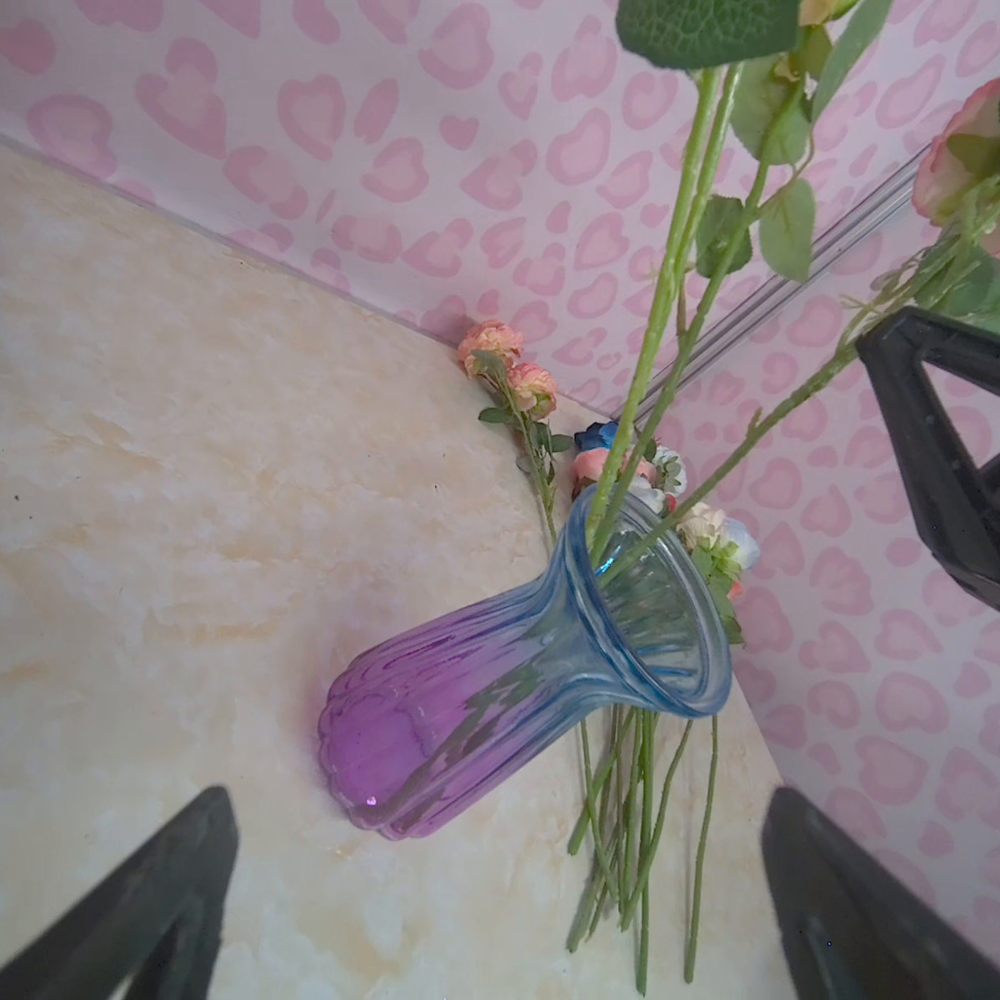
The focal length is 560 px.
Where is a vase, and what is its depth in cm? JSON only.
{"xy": [451, 702], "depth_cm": 27.2}
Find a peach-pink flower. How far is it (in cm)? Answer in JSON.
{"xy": [495, 338], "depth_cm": 64.3}
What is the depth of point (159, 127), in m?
0.454
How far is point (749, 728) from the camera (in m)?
0.708
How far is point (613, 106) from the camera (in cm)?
55.4
